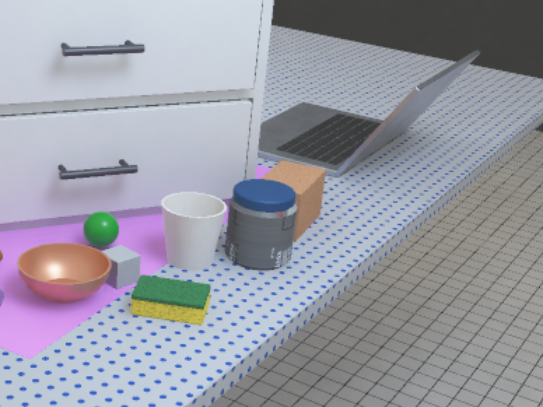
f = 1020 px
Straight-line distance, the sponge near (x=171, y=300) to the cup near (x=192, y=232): 0.13 metres.
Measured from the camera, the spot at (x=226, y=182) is 1.47 metres away.
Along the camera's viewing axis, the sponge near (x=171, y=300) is 1.16 metres out.
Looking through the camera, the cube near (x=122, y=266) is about 1.22 metres away.
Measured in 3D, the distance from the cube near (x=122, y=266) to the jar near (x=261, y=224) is 0.19 metres.
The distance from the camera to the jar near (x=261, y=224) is 1.29 metres.
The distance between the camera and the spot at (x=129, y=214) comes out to 1.43 metres.
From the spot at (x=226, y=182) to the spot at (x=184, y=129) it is 0.11 metres.
